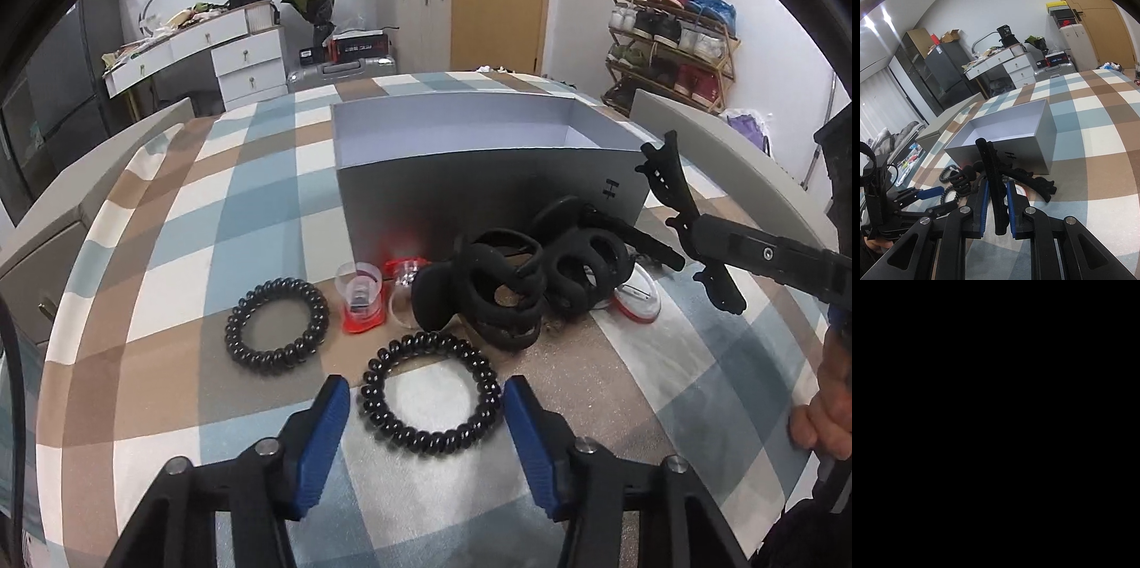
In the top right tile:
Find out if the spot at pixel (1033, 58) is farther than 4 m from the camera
nope

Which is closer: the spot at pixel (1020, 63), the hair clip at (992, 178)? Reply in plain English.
Of the spot at pixel (1020, 63) and the hair clip at (992, 178), the one in front from the camera's view is the hair clip at (992, 178).

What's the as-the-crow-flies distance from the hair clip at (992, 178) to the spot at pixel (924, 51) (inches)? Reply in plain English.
The distance from the hair clip at (992, 178) to the spot at pixel (924, 51) is 108.0 in.

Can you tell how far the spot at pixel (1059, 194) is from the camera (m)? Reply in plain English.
The distance from the camera to the spot at pixel (1059, 194) is 0.132 m.

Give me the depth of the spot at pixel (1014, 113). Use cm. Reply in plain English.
The distance between the lens and the spot at pixel (1014, 113) is 24.1 cm.

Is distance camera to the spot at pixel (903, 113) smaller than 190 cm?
nope

